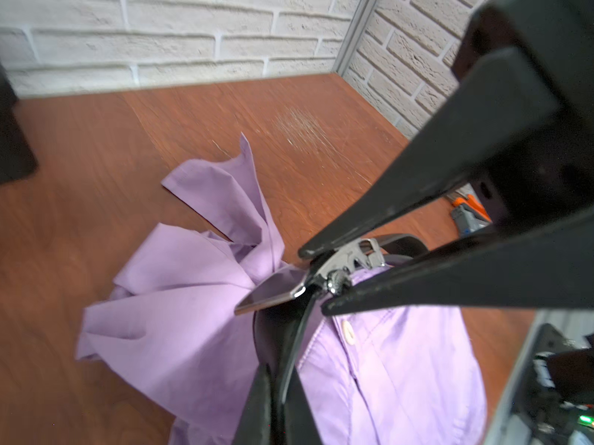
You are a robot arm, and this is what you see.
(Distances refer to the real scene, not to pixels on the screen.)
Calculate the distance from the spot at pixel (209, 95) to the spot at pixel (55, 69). About 0.246 metres
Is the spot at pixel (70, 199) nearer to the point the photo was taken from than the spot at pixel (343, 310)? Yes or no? No
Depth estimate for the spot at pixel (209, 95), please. About 0.508 metres
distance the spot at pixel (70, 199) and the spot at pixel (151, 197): About 0.092 metres
